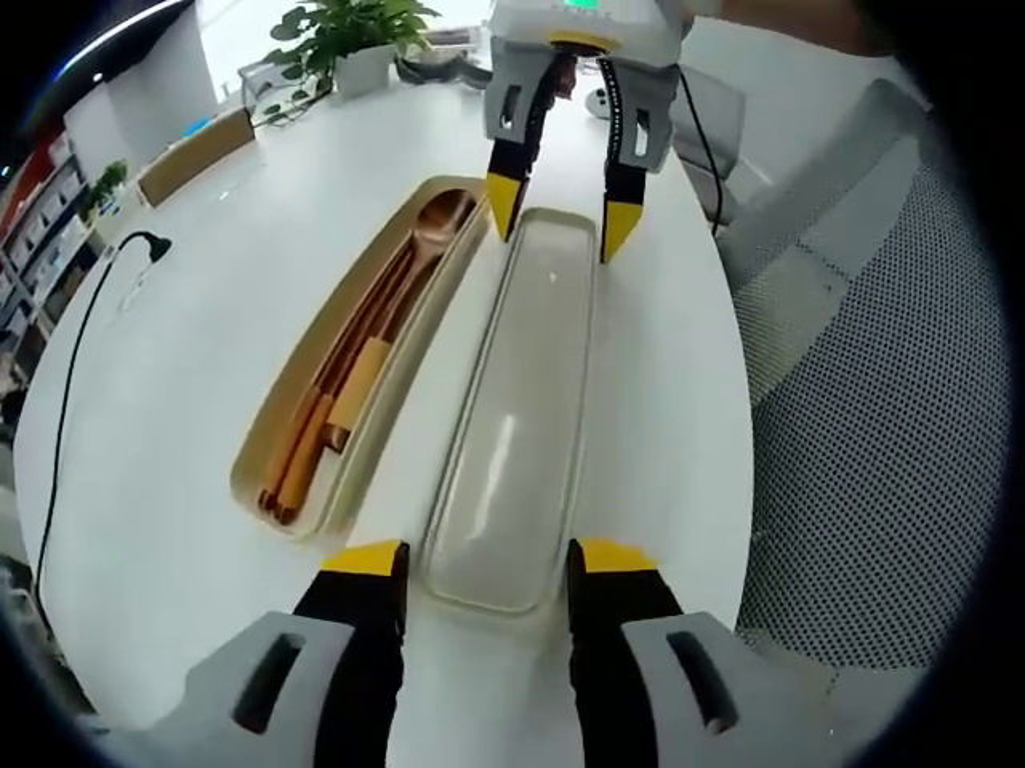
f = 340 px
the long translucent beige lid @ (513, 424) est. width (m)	0.05
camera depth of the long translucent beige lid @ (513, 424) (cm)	14
